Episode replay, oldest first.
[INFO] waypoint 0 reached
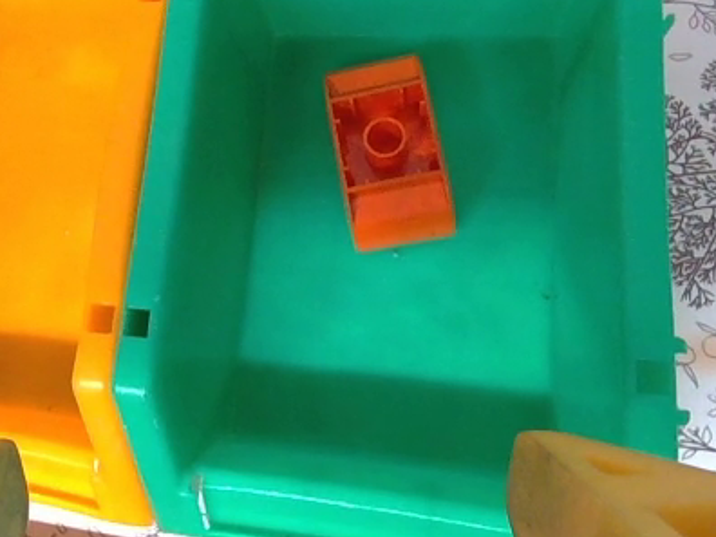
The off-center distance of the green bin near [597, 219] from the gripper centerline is 8 centimeters right.
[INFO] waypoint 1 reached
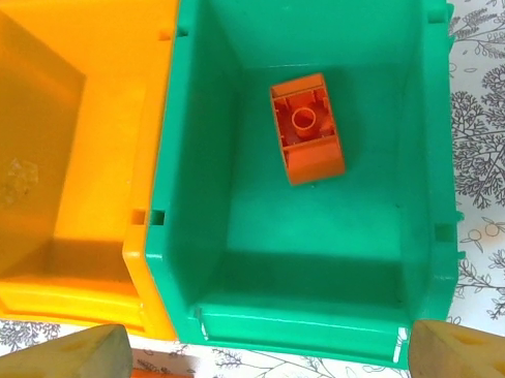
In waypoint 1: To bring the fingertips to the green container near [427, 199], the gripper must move 6 centimeters right, 0 centimeters up and 7 centimeters forward.
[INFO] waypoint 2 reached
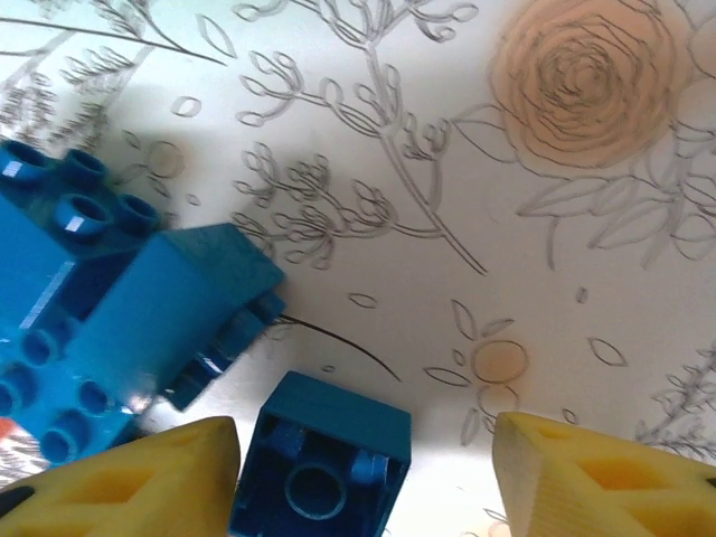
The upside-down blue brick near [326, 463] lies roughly 1 centimeter from the fingertips.
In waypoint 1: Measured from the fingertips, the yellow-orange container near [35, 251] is 21 centimeters away.
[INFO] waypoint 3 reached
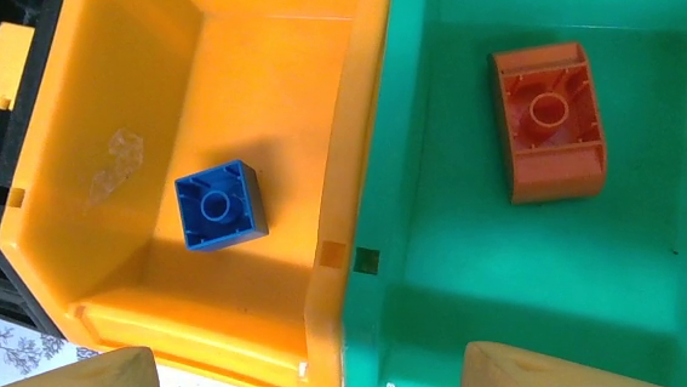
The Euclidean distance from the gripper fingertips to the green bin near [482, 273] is 12 centimeters.
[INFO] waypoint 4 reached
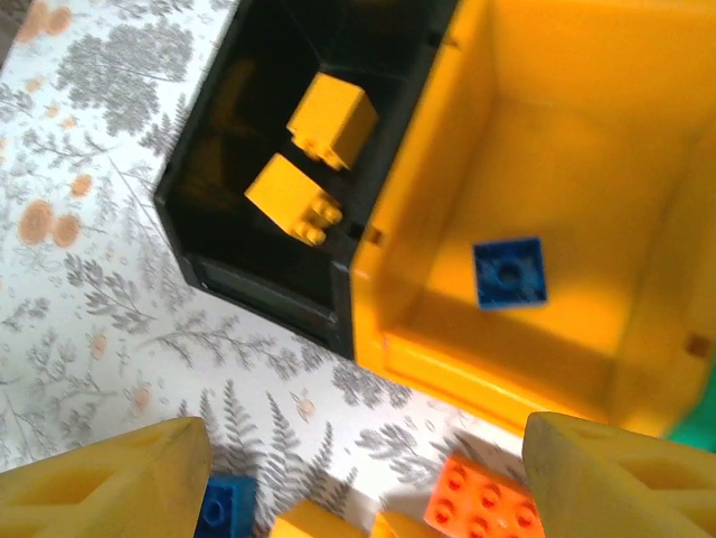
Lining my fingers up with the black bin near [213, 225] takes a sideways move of 9 centimeters left.
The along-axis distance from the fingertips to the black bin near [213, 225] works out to 17 centimeters.
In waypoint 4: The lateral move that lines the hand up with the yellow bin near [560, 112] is 11 centimeters right.
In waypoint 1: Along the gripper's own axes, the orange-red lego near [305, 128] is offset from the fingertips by 2 centimeters right, 1 centimeter up and 14 centimeters forward.
